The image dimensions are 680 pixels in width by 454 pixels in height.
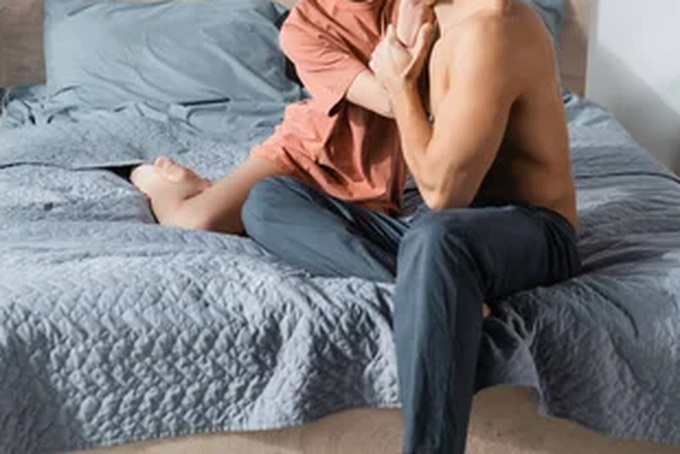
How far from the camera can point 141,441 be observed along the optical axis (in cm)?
266

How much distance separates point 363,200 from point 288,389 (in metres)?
0.63

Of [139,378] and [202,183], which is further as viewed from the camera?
[202,183]

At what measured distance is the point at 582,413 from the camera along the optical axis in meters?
2.66

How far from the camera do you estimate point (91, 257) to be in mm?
2834

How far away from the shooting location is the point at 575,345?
265cm

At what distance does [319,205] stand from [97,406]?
55cm

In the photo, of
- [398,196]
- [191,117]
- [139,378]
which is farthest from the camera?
[191,117]

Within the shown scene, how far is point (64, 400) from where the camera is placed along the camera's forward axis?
8.56 feet

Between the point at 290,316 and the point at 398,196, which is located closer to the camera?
the point at 290,316

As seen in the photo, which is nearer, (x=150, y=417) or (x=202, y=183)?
(x=150, y=417)

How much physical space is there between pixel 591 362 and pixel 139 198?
41.8 inches

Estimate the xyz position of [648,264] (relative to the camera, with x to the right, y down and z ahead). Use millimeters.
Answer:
(532, 64, 2880)

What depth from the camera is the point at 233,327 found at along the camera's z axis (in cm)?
263

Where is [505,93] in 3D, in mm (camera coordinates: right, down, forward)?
(262, -211, 2634)

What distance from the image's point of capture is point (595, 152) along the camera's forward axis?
12.2 ft

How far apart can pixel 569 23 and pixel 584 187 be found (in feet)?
3.49

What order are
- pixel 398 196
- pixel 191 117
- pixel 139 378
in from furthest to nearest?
1. pixel 191 117
2. pixel 398 196
3. pixel 139 378

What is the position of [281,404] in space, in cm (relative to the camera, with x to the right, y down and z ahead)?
(-9, 28, 261)

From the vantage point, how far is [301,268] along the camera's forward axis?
2848 mm

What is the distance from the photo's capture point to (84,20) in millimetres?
4170

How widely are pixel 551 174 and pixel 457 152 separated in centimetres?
24

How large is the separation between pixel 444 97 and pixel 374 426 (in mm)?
541
